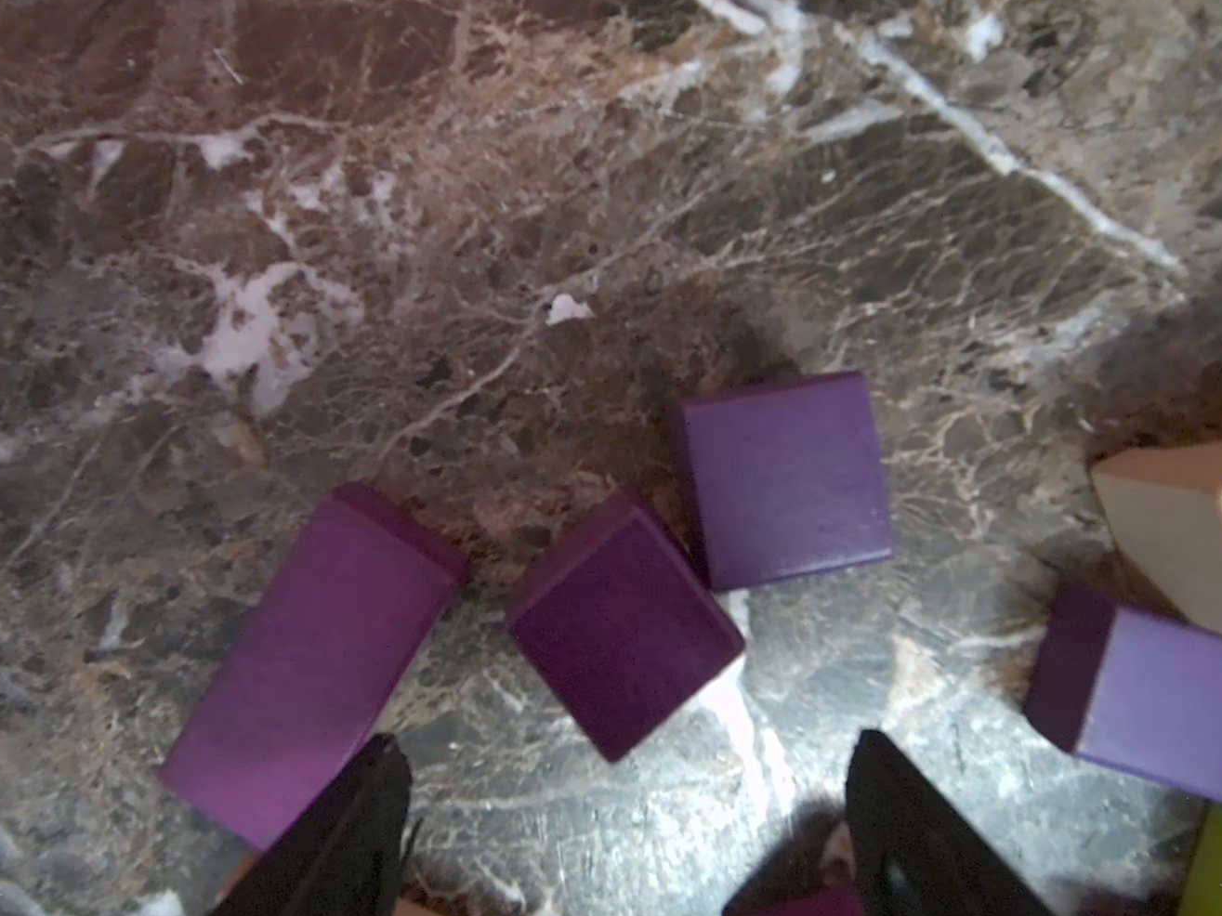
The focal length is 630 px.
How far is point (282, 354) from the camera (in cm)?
12.7
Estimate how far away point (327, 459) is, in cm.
12.7
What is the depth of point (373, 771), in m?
0.08
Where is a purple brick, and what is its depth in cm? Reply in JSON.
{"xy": [779, 448], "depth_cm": 10.0}
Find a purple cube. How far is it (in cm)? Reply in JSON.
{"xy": [370, 576], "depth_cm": 11.3}
